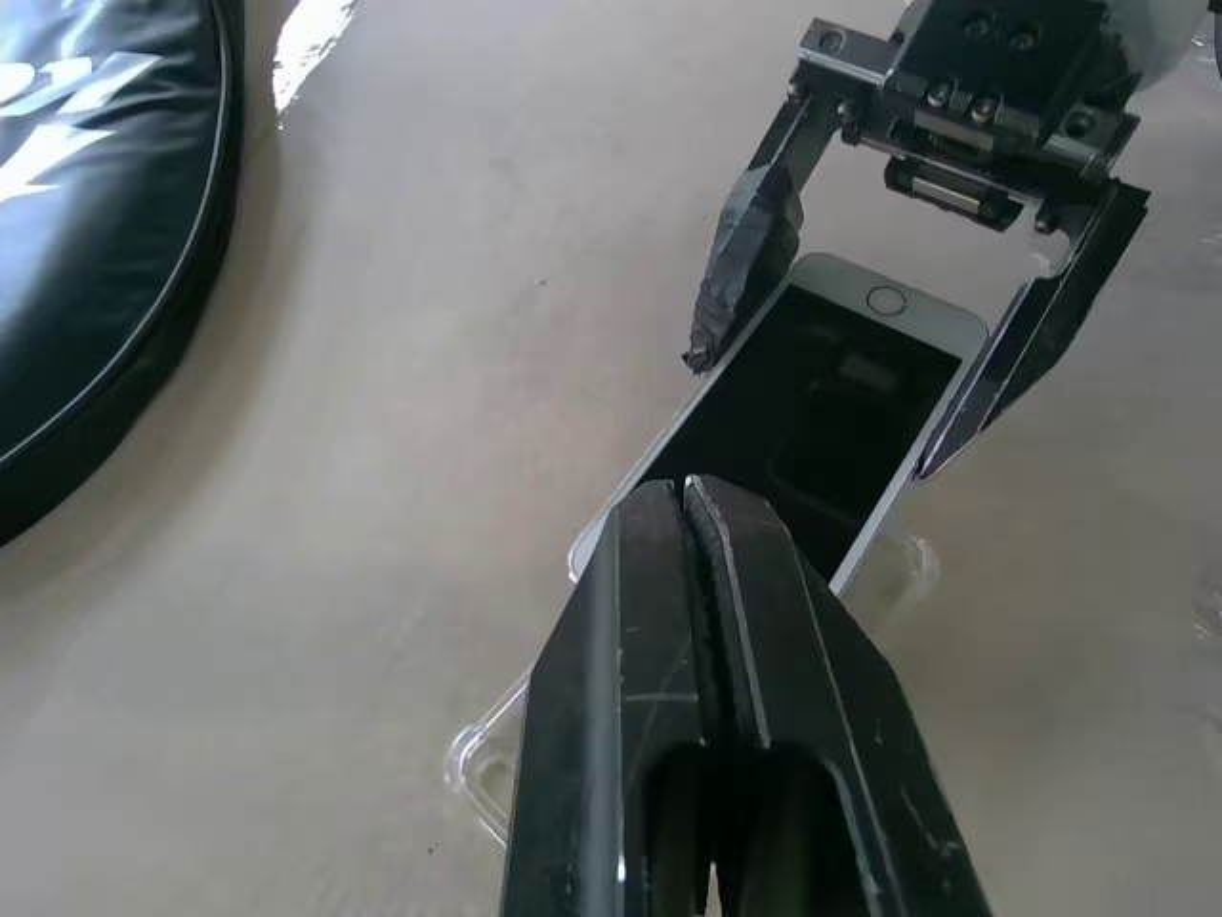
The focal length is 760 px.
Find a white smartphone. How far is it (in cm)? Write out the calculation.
Position in the image: (816, 415)
Edges: (701, 388), (877, 528)
Size in pixels = √((877 − 701)² + (528 − 388)²) = 225 px
Actual size ≈ 5.4 cm
Depth = focal length × actual size ÷ size in pixels = 760 × 5.4 ÷ 225 = 18.2 cm
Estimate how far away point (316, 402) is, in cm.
24.4
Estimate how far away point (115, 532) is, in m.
0.222
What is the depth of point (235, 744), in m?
0.188
